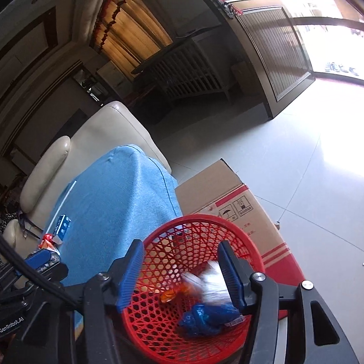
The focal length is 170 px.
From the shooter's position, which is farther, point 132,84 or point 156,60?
point 132,84

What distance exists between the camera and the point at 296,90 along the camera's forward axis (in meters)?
1.142

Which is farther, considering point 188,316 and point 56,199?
point 56,199

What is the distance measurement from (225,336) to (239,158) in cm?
107.6

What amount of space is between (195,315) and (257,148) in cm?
109.6

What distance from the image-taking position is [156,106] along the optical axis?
2521mm

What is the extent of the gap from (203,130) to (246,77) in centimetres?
74.0

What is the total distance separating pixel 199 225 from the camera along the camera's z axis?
10.92 inches

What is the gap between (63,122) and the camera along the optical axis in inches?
142.89

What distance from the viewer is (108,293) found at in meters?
0.065

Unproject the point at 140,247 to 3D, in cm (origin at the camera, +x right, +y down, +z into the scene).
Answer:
(-2.8, 4.4, 10.9)

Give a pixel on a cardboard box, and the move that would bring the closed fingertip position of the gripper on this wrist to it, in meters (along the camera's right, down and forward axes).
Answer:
(221, 190), offset (0.107, -0.025, 0.330)

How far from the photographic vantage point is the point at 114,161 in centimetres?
56.0

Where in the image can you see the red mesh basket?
(204, 224)

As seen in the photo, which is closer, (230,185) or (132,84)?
(230,185)

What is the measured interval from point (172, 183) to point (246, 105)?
144.6 cm

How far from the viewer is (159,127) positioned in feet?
7.951

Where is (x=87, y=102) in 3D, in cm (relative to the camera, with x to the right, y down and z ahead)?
(-254.3, -221.9, 382.7)

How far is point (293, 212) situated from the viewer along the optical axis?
2.241ft
